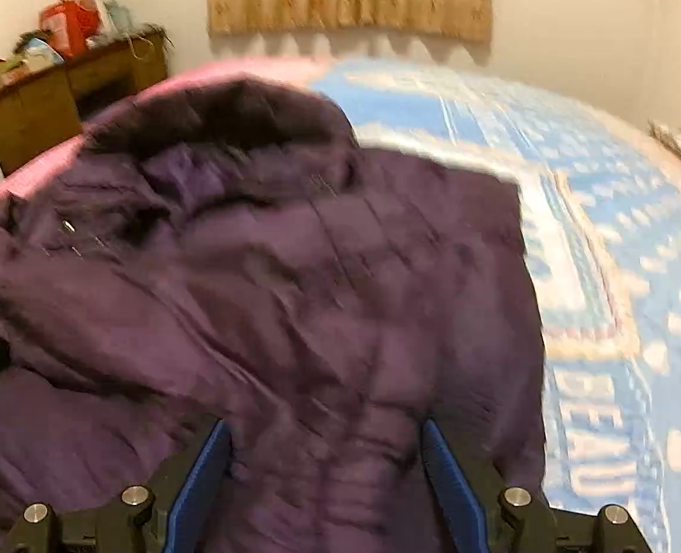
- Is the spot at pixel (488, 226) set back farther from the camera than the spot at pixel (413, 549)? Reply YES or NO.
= YES
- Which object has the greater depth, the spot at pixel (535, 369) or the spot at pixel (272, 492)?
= spot at pixel (535, 369)
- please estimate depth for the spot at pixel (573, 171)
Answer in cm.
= 36.7
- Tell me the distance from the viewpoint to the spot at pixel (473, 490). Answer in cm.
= 7.0
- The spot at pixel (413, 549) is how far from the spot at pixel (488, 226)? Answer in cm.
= 14.4
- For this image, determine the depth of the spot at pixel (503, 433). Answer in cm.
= 11.0
